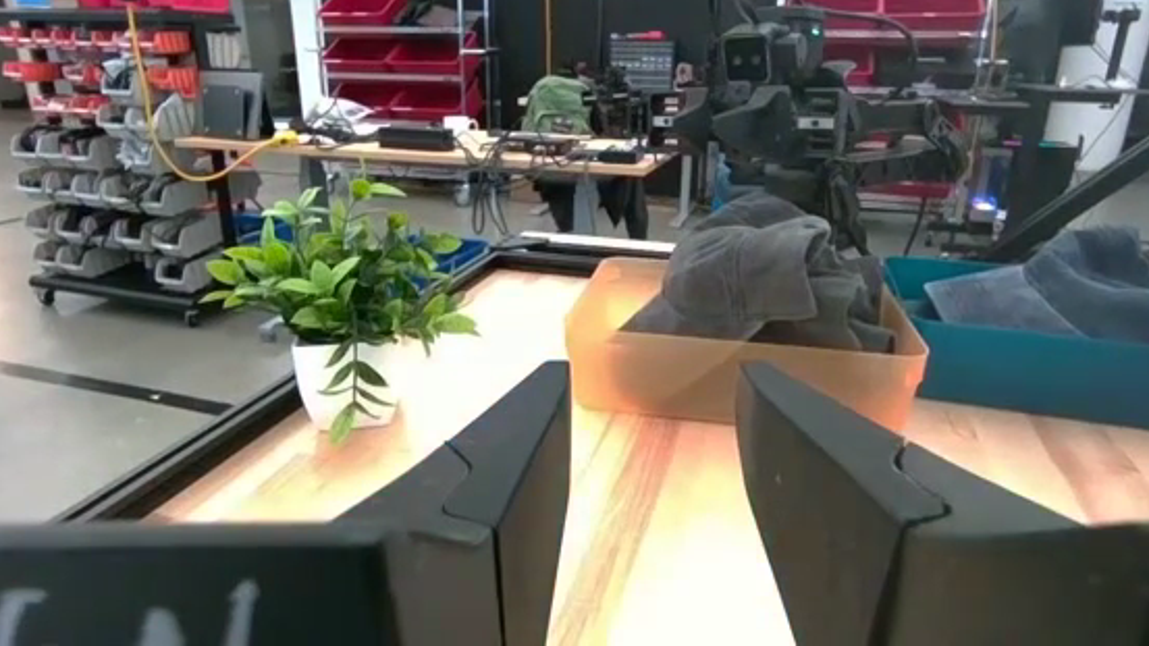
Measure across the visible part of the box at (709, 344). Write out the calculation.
Real size ≈ 24.5 cm
Edge pixels: (565, 327), (922, 369)
Apparent size = sqrt((922 - 565)^2 + (369 - 327)^2) = 359 px
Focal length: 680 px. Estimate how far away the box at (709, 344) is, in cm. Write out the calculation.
Distance from the camera = focal length * real size / apparent size = 680 * 24.5 / 359 = 46.4 cm
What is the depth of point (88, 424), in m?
2.087
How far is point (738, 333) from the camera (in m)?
0.468
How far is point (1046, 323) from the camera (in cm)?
50.1
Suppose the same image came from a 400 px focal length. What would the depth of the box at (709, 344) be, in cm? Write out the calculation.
Distance from the camera = focal length * real size / apparent size = 400 * 24.5 / 359 = 27.3 cm
